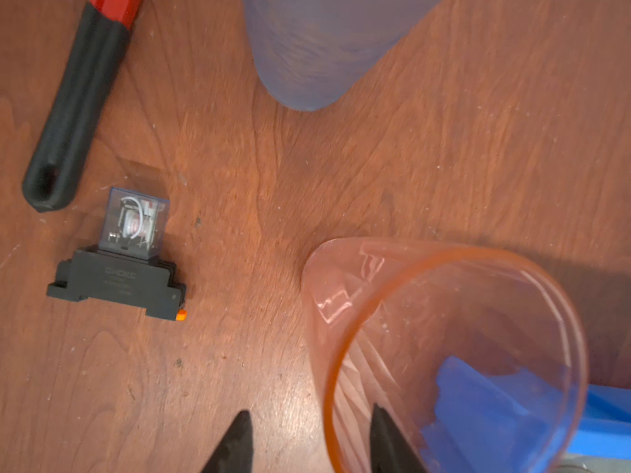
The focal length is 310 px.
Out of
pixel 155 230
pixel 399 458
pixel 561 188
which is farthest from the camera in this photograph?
pixel 561 188

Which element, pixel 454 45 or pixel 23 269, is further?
pixel 454 45

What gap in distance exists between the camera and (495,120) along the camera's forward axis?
0.237 m

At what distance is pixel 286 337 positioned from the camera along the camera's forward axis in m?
0.223

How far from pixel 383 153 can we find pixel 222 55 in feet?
0.399

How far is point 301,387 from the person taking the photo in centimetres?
22.8

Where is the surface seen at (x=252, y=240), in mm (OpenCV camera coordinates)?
(-43, 4, 213)

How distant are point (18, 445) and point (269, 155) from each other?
244mm

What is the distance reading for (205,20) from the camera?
196 mm

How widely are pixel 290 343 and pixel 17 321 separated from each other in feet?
0.570

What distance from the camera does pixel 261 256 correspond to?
21.5 cm

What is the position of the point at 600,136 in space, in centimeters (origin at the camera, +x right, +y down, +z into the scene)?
(22.9, -7.4, 25.5)

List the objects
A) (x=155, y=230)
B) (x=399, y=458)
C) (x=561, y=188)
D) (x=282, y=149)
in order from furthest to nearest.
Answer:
(x=561, y=188) > (x=282, y=149) > (x=155, y=230) > (x=399, y=458)

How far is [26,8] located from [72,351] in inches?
7.57

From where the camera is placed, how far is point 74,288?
6.94 inches

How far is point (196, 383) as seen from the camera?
8.45 inches

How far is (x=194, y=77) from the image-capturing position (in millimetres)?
198

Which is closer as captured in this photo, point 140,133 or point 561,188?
point 140,133

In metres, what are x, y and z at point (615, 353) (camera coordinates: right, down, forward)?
(0.269, 0.099, 0.277)

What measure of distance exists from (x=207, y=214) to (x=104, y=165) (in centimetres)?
6.6

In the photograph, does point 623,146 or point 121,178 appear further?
point 623,146

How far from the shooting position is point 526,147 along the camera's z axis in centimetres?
24.4

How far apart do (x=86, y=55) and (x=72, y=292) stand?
0.124 m
